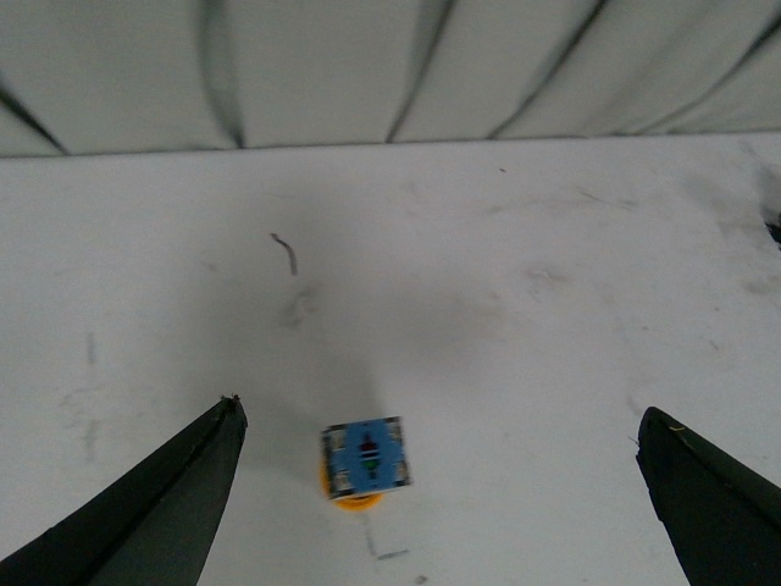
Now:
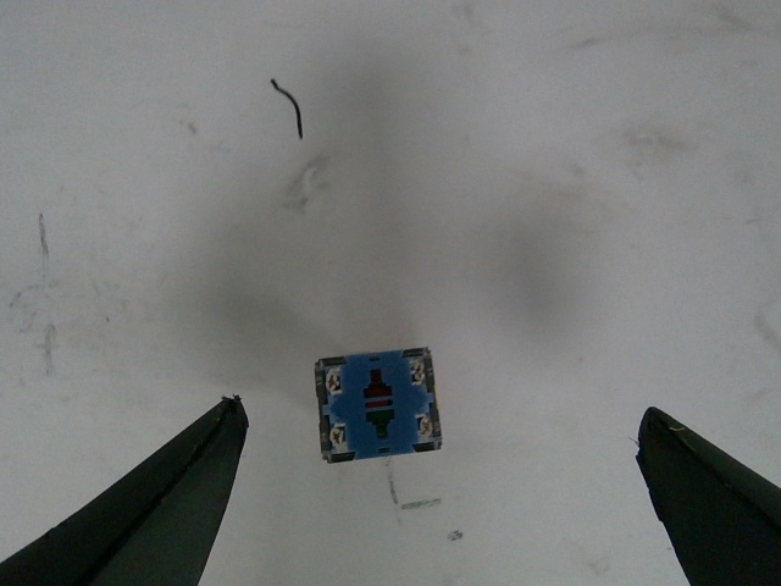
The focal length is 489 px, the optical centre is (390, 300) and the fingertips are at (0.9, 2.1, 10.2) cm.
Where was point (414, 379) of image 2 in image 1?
[391, 439]
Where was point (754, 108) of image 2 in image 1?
[610, 253]
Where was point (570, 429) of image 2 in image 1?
[503, 489]
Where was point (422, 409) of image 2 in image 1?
[398, 458]
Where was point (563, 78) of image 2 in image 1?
[480, 233]
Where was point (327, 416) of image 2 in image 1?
[332, 467]
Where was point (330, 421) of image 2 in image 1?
[334, 470]
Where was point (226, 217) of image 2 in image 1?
[237, 334]
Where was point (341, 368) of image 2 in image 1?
[343, 431]
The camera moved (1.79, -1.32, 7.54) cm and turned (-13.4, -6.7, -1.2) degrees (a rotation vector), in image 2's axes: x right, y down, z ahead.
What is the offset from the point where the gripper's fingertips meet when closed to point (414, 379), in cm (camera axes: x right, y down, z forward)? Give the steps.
In image 1: (391, 439)
Lens distortion: small
Without the rotation = (391, 439) rotated by (13.4, 6.7, 1.2) degrees = (446, 322)
Shift in y = 322 − 379 = -57 px
Pixels from centre = 322 − 300 = 22 px
Depth = (focal length × move down − pixels from centre × move ahead) ÷ shift = (489 × (-1.32) − 22 × 7.54) ÷ (-57) = (-645.48 − 165.88) ÷ (-57) = -811.36 ÷ (-57) = 14.2 cm
Right of the camera = (x − centre x) × depth ÷ focal length = (414 − 390) × 14.2 ÷ 489 = 0.7 cm
Down from the camera = (y − centre y) × depth ÷ focal length = (379 − 300) × 14.2 ÷ 489 = 2.3 cm
Offset = (right, down, depth) − fingertips = (0.7, 2.3, 14.2) − (0.9, 2.1, 10.2) = (-0.2, 0.2, 4.0) cm
Would the fingertips close on that exact spot? no
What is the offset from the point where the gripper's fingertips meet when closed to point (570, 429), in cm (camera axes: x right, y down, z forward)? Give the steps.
In image 1: (503, 489)
Lens distortion: small
Without the rotation = (503, 489) rotated by (13.4, 6.7, 1.2) degrees = (554, 373)
Shift in y = 373 − 429 = -56 px
Pixels from centre = 373 − 300 = 73 px
Depth = (focal length × move down − pixels from centre × move ahead) ÷ shift = (489 × (-1.32) − 73 × 7.54) ÷ (-56) = (-645.48 − 550.42) ÷ (-56) = -1195.9 ÷ (-56) = 21.4 cm
Right of the camera = (x − centre x) × depth ÷ focal length = (570 − 390) × 21.4 ÷ 489 = 7.9 cm
Down from the camera = (y − centre y) × depth ÷ focal length = (429 − 300) × 21.4 ÷ 489 = 5.6 cm
Offset = (right, down, depth) − fingertips = (7.9, 5.6, 21.4) − (0.9, 2.1, 10.2) = (7.0, 3.5, 11.2) cm
Would the fingertips close on that exact spot? no
